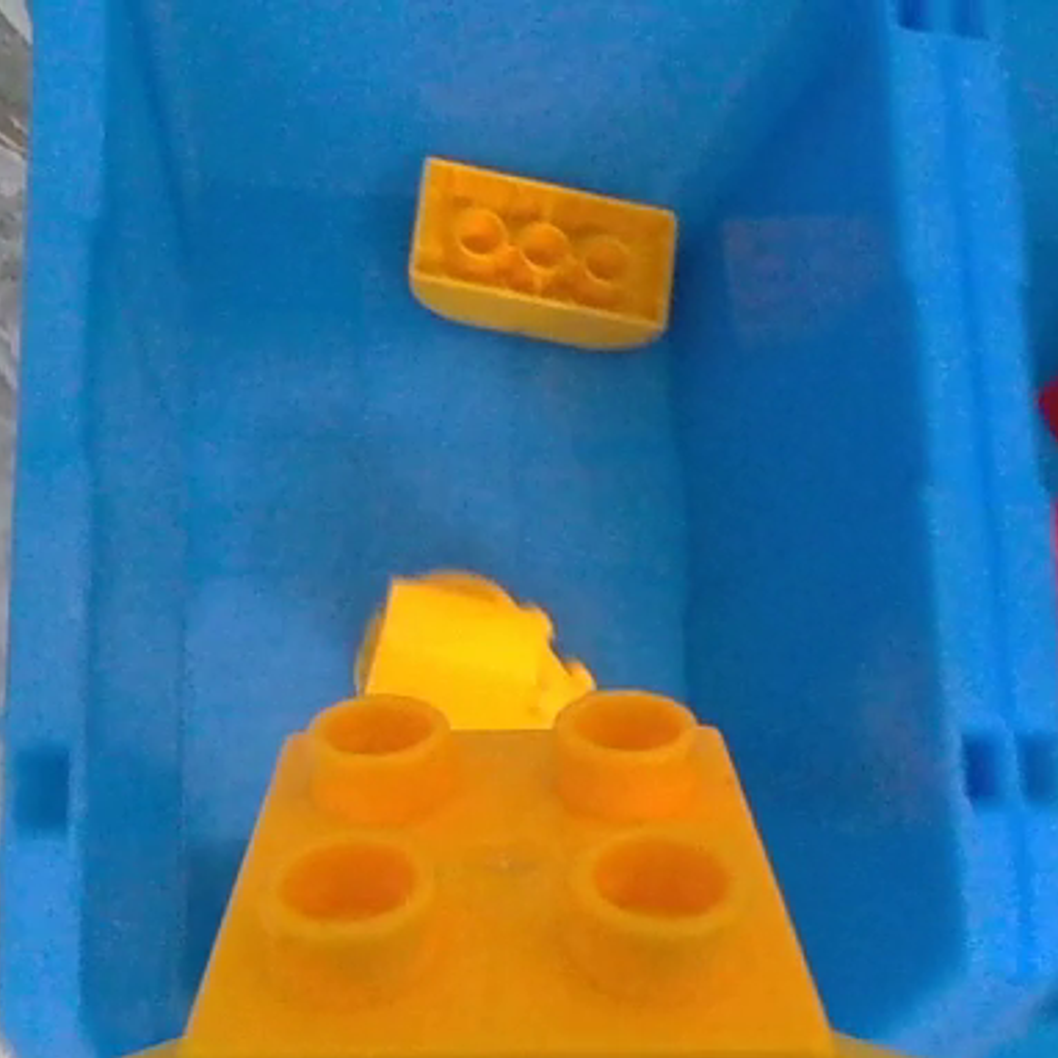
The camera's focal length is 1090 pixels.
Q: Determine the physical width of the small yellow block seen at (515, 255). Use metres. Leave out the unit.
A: 0.037
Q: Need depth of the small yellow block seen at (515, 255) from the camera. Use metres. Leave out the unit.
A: 0.268
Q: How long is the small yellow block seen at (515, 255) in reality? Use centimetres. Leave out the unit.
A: 6.5
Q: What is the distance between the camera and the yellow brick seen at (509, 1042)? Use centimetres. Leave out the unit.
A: 5.3
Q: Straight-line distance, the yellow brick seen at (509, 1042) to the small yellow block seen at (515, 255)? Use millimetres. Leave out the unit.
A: 246
